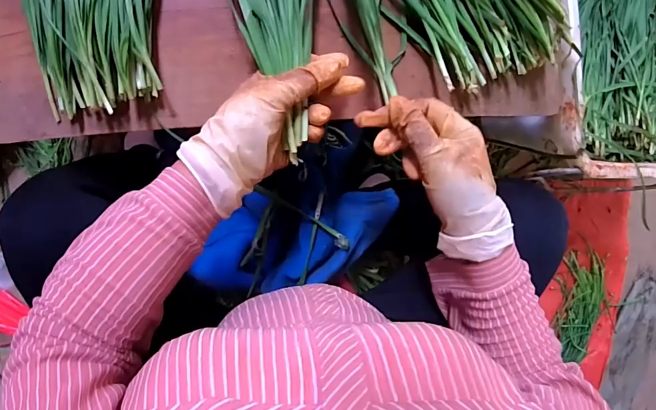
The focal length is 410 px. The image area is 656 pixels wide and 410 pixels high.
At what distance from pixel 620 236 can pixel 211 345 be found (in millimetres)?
1199

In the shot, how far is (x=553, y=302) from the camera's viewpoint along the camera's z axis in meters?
0.951

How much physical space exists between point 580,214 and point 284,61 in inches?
38.77

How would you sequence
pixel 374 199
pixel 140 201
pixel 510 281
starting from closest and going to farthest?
pixel 140 201
pixel 510 281
pixel 374 199

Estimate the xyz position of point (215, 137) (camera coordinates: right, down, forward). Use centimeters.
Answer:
(-8.4, -4.9, 29.3)

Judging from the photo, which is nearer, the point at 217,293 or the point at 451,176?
the point at 451,176

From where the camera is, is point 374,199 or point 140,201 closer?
point 140,201

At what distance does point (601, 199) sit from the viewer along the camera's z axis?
3.234 feet

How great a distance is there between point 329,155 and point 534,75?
0.339 meters

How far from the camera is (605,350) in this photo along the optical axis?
1047 mm

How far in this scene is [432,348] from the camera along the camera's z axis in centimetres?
32.2

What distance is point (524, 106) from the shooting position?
464 mm

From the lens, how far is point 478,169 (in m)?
0.295

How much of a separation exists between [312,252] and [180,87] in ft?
0.823

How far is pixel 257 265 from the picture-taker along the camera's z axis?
55.2 cm

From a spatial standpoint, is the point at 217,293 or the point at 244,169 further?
the point at 217,293

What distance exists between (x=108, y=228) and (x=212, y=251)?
0.284 m

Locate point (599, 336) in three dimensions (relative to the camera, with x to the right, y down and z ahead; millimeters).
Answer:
(865, 449, 1063)

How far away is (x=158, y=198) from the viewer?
0.274 metres

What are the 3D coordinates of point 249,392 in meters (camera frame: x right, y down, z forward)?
(-0.058, 0.138, 0.274)

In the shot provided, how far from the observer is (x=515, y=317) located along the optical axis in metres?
0.312

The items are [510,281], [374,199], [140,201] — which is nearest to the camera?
[140,201]

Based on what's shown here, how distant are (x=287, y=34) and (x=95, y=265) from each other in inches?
9.60
